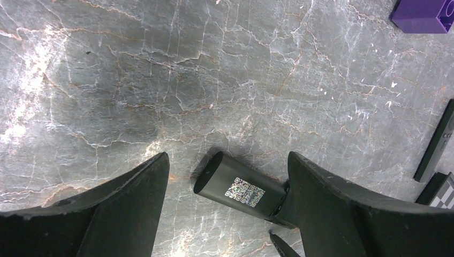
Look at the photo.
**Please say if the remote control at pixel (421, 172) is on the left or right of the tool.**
right

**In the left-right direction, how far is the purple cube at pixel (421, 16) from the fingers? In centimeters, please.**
right 17.6 cm

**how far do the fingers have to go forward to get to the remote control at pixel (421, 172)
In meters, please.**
~0.113 m

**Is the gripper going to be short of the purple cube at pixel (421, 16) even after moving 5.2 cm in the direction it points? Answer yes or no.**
yes

